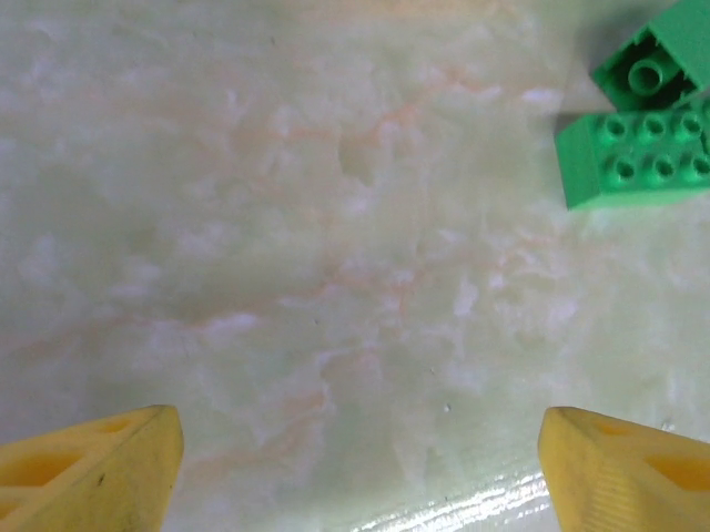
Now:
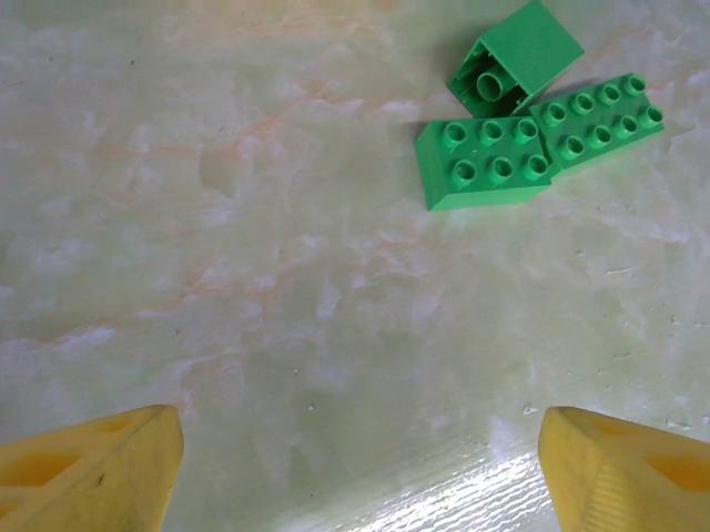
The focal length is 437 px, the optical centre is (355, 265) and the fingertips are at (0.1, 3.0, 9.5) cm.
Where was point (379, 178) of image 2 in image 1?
[518, 172]
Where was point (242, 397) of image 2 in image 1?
[380, 393]
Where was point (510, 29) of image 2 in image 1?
[690, 13]
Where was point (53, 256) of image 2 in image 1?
[198, 238]
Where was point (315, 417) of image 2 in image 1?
[451, 418]
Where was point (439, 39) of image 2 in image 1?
[582, 23]
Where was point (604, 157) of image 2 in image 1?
out of view
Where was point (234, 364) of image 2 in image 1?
[372, 358]
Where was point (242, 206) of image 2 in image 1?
[380, 196]
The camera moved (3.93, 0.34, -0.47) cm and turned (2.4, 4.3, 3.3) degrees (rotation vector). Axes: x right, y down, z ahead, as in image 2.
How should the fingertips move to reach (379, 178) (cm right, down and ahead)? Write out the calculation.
In image 1: (518, 172)
Lens distortion: small
With the camera's turn undone = (518, 172) rotated by (-2.4, -4.3, -3.3) degrees = (476, 185)
Disparity in x = 476 − 379 = 97 px
Pixels from centre = 476 − 355 = 121 px
Depth = (focal length × move right − pixels from centre × move ahead) ÷ disparity = (437 × 3.93 − 121 × (-0.47)) ÷ 97 = (1717.41 − (-56.87)) ÷ 97 = 1774.28 ÷ 97 = 18.3 cm
Right of the camera = (x − centre x) × depth ÷ focal length = (379 − 355) × 18.3 ÷ 437 = 1.0 cm
Down from the camera = (y − centre y) × depth ÷ focal length = (178 − 265) × 18.3 ÷ 437 = -3.6 cm
Offset = (right, down, depth) − fingertips = (1.0, -3.6, 18.3) − (0.1, 3.0, 9.5) = (0.9, -6.6, 8.8) cm
Between the fingers? no
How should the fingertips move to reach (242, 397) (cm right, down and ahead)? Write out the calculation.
In image 1: (380, 393)
Lens distortion: small
With the camera's turn undone = (380, 393) rotated by (-2.4, -4.3, -3.3) degrees = (355, 412)
Disparity in x = 355 − 242 = 113 px
Pixels from centre = 355 − 355 = 0 px
Depth = (focal length × move right − pixels from centre × move ahead) ÷ disparity = (437 × 3.93 − 0 × (-0.47)) ÷ 113 = (1717.41 − 0) ÷ 113 = 1717.41 ÷ 113 = 15.2 cm
Right of the camera = (x − centre x) × depth ÷ focal length = (242 − 355) × 15.2 ÷ 437 = -3.9 cm
Down from the camera = (y − centre y) × depth ÷ focal length = (397 − 265) × 15.2 ÷ 437 = 4.6 cm
Offset = (right, down, depth) − fingertips = (-3.9, 4.6, 15.2) − (0.1, 3.0, 9.5) = (-4.0, 1.6, 5.7) cm
Between the fingers? no
